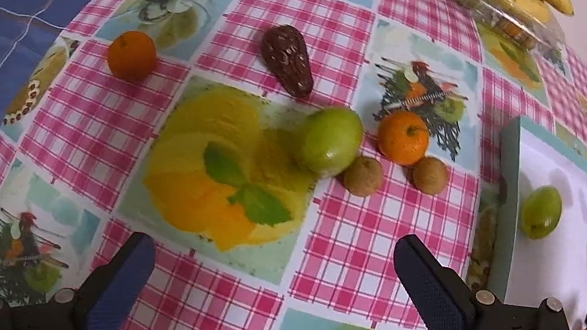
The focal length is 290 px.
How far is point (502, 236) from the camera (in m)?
0.157
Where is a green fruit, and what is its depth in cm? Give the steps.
Pixel: (330, 136)
Edges: (302, 124), (356, 155)
Size in pixels = √((356 − 302)² + (155 − 124)²) = 62 px
Real size ≈ 3.6 cm
Distance from the camera = focal length × real size ÷ size in pixels = 290 × 3.6 ÷ 62 = 16.8 cm
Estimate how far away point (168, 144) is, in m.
0.187
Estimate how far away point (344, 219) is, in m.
0.175
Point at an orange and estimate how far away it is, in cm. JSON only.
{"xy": [403, 134], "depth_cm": 17.0}
